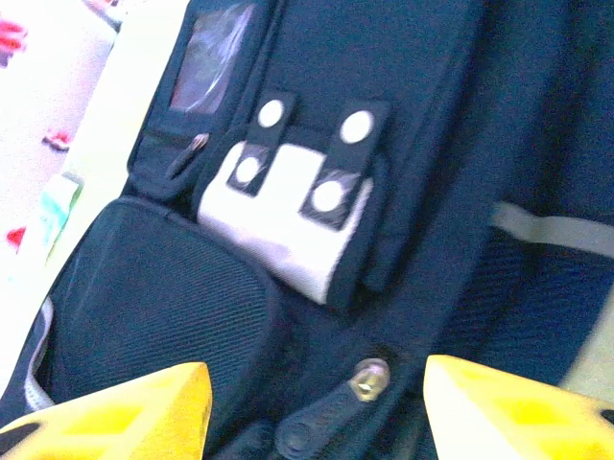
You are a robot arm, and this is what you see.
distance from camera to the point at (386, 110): 0.161 m
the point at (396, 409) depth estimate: 0.139 m
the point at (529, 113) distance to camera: 0.136 m
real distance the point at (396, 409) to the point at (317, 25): 0.196 m
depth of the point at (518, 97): 0.139 m
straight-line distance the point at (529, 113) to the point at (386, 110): 0.054 m
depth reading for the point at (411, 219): 0.145 m
